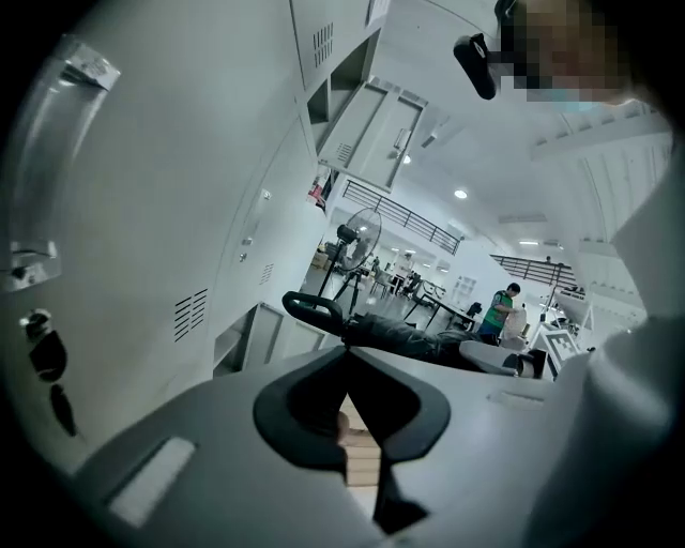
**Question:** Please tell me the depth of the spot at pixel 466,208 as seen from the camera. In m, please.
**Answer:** 4.89

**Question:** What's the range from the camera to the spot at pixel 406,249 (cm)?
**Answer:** 537

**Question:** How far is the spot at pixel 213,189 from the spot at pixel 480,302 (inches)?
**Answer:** 270

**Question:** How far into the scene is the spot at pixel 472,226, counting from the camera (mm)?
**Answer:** 5092

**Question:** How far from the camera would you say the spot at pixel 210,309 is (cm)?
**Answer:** 21

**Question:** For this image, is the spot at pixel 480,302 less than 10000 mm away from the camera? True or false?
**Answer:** True.

